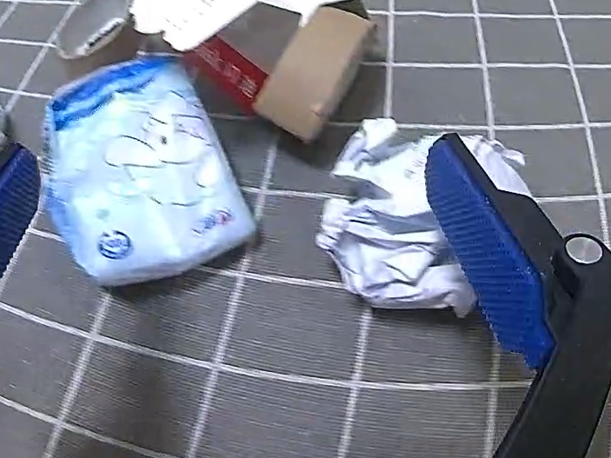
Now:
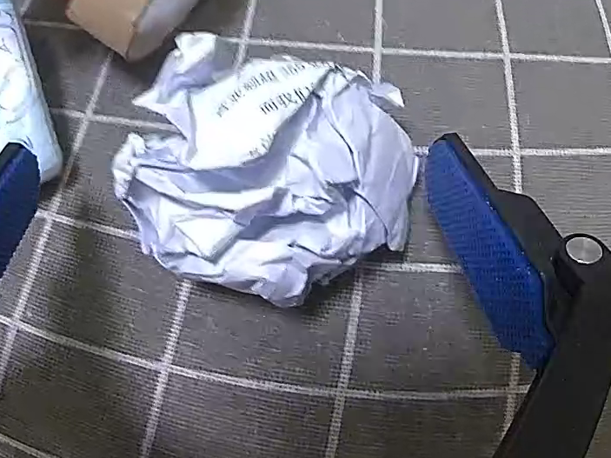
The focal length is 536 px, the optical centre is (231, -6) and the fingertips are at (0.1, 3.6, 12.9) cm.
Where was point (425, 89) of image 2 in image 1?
[530, 155]
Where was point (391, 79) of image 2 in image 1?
[511, 147]
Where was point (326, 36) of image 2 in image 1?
[450, 119]
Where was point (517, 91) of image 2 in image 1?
[597, 151]
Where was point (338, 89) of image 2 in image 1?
[489, 151]
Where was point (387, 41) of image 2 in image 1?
[497, 120]
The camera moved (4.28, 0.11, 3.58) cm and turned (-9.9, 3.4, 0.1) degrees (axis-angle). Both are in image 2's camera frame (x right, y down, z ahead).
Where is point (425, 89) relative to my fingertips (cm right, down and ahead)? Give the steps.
In image 1: (530, 155)
Lens distortion: too large to triangulate
Depth by eye ≈ 14.4 cm
Right of the camera ≈ 5.5 cm
Down from the camera ≈ 2.7 cm
Offset = (right, down, depth) - fingertips = (5.5, 2.7, 14.4) - (0.1, 3.6, 12.9) = (5.4, -0.9, 1.5) cm
Between the fingers? no
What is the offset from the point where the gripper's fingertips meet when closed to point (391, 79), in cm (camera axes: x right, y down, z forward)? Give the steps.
In image 1: (511, 147)
Lens distortion: too large to triangulate
Depth by eye ≈ 14.8 cm
Right of the camera ≈ 4.6 cm
Down from the camera ≈ 2.5 cm
Offset = (right, down, depth) - fingertips = (4.6, 2.5, 14.8) - (0.1, 3.6, 12.9) = (4.5, -1.1, 1.9) cm
Between the fingers? no
